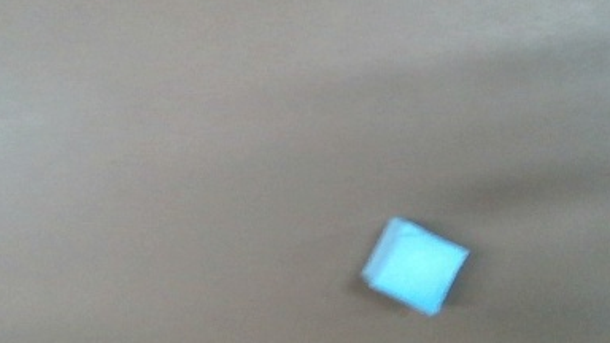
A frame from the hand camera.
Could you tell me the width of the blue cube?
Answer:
about 3.0 inches
